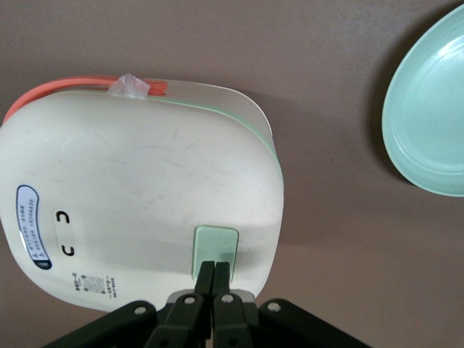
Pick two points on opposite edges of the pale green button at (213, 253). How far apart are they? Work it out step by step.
Actual size ≈ 2.6 cm
Endpoints: (193, 251), (236, 256)
Size in the image = √((236 - 193)² + (256 - 251)²) = 43 px
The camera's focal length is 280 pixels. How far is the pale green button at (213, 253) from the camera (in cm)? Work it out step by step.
Distance = focal length · actual size / size in the image = 280 · 2.6 / 43 = 16.9 cm
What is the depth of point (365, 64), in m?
0.284
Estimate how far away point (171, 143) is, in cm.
14.8
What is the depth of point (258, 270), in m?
0.182
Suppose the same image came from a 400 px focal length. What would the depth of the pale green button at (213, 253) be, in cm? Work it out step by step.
Distance = focal length · actual size / size in the image = 400 · 2.6 / 43 = 24.2 cm
